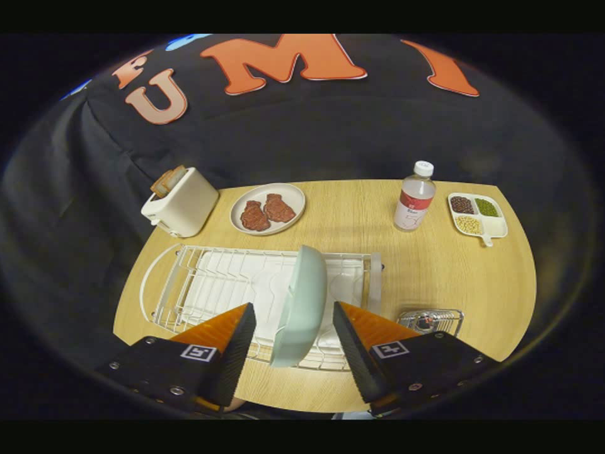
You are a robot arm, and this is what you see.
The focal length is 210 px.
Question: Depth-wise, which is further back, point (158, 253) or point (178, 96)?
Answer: Point (158, 253)

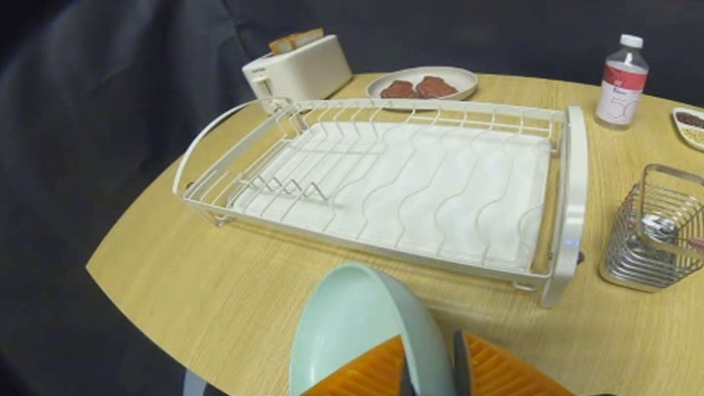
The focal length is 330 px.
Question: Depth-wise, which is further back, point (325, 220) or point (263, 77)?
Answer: Point (263, 77)

